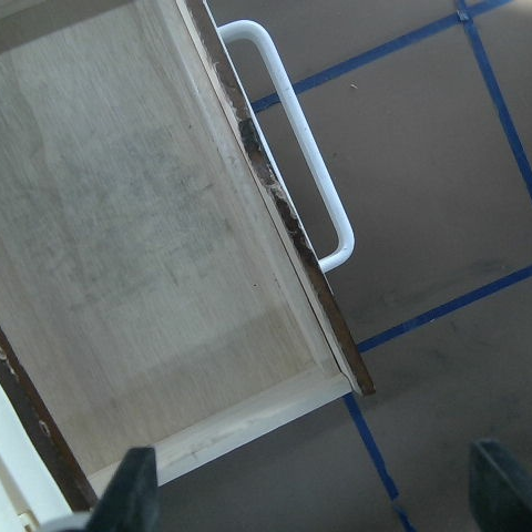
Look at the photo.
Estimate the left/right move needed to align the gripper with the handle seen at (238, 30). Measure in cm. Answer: 3.3 to the left
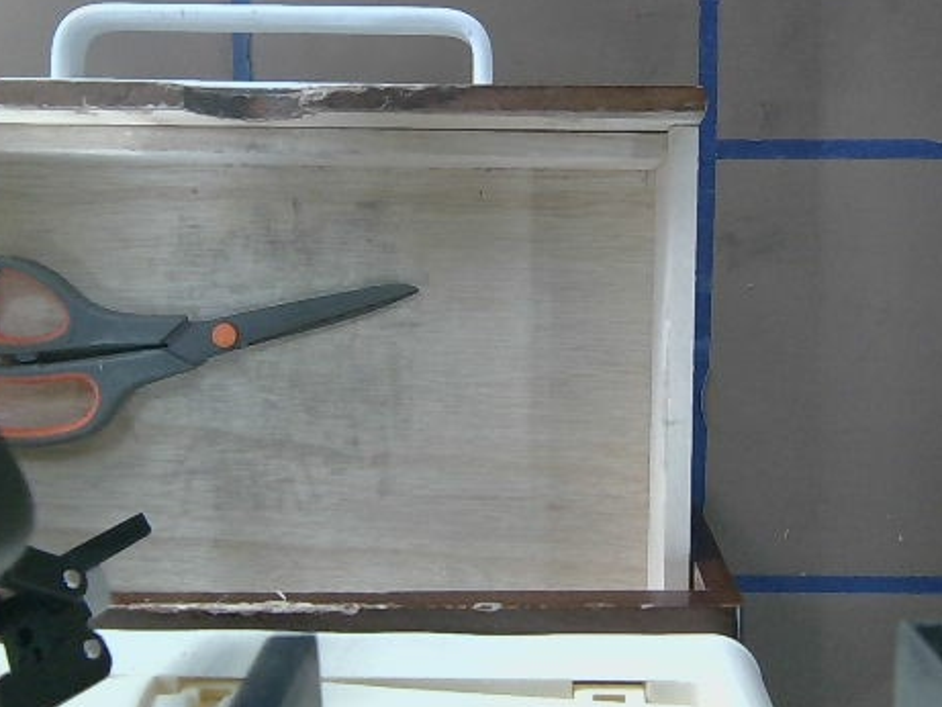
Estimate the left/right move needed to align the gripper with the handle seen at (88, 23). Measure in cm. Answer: 17.6 to the left
